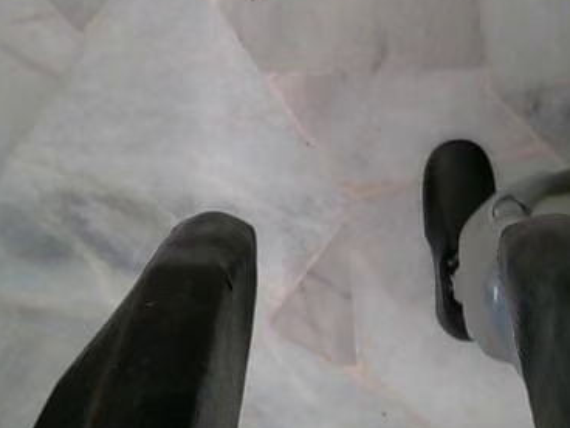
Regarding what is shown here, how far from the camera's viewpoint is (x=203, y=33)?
2.189ft

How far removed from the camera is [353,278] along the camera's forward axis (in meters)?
0.662

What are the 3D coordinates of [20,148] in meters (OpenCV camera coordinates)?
(-0.285, -0.072, 0.713)

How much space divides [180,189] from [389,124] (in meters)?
0.231

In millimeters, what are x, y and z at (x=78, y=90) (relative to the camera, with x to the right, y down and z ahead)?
(-220, -132, 696)

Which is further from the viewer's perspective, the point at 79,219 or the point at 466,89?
the point at 79,219

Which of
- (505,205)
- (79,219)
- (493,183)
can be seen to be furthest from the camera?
(79,219)

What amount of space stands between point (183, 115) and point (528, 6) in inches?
14.61

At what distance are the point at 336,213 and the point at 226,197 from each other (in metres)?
0.117

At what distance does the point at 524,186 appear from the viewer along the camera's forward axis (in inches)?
12.94

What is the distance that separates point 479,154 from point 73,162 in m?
0.430

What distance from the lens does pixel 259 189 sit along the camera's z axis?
2.201 feet

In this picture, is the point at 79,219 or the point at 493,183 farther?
the point at 79,219

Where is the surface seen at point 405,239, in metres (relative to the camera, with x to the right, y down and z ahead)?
(0.125, 0.027, 0.650)

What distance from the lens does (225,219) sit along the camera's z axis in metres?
0.101

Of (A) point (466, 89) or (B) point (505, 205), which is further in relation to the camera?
(A) point (466, 89)

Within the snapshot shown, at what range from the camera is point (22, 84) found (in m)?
0.707

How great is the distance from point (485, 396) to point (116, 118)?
0.487 metres

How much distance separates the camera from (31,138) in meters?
0.709

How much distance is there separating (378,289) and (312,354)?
0.327 feet

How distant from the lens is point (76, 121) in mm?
699

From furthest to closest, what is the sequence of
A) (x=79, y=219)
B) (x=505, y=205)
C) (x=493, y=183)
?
(x=79, y=219) > (x=493, y=183) > (x=505, y=205)

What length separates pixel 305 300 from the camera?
2.204ft
